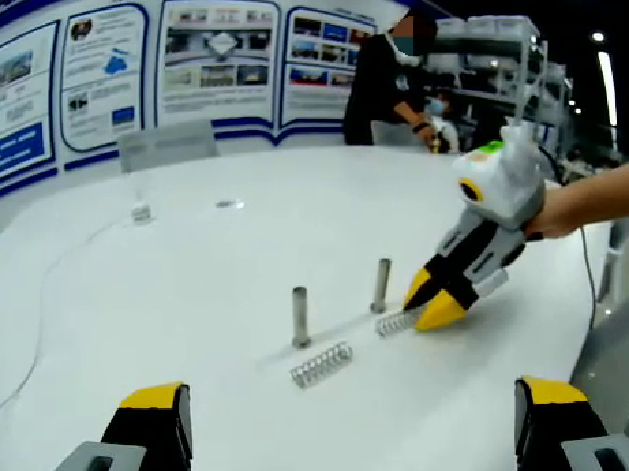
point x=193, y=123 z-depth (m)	1.07
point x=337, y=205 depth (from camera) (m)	0.57
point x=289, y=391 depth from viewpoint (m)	0.20
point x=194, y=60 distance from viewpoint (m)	1.71
